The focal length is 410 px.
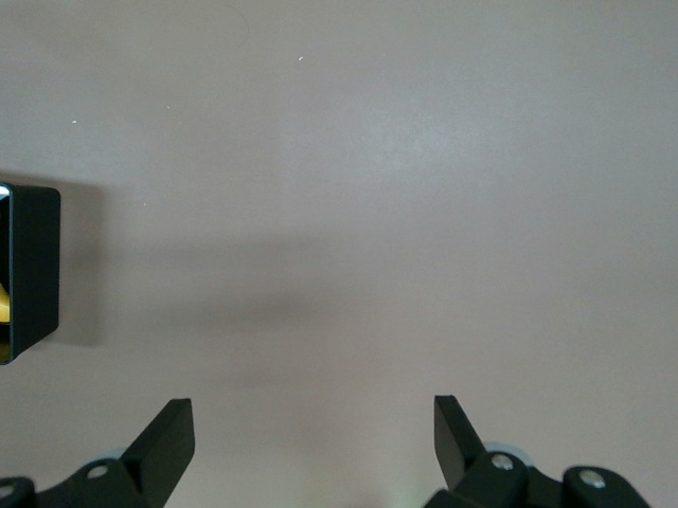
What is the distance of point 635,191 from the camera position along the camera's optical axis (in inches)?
22.81

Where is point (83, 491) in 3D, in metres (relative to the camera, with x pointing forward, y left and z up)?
(0.096, 0.061, -0.056)

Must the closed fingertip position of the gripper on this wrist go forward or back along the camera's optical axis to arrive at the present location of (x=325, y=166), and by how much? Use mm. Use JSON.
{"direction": "forward", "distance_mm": 421}

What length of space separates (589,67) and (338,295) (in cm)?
47.1

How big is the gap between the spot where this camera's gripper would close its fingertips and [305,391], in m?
0.509

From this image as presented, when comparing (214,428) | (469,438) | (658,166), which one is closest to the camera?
(469,438)

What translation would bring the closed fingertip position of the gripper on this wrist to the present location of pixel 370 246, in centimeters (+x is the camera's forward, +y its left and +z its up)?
(44.0, -5.3, 7.4)

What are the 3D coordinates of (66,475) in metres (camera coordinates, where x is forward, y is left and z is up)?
(0.683, 0.463, -0.371)

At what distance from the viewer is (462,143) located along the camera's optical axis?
0.575m

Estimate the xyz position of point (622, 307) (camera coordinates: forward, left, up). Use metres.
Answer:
(0.610, -0.422, -0.078)

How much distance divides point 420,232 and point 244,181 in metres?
0.265

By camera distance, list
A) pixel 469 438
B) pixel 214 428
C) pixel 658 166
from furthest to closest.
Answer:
pixel 214 428, pixel 658 166, pixel 469 438

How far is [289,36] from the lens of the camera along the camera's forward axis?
55.6cm

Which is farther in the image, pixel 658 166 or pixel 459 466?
pixel 658 166

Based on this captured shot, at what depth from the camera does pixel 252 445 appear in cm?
66.5

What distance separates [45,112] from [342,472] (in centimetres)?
71.2

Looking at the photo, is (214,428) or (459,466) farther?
(214,428)

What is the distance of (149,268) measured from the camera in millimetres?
618

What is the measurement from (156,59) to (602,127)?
0.628 m

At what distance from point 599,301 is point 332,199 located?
42.7 centimetres

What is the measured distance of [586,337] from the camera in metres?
0.620

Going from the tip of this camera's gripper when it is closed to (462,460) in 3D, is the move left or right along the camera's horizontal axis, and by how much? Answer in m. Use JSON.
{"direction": "right", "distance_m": 0.045}

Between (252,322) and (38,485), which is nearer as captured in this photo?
(252,322)

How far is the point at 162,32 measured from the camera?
21.98 inches

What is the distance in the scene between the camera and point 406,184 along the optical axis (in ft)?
1.926

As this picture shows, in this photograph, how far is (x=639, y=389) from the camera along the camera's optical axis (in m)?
0.633

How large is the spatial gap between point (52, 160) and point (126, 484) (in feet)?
2.120
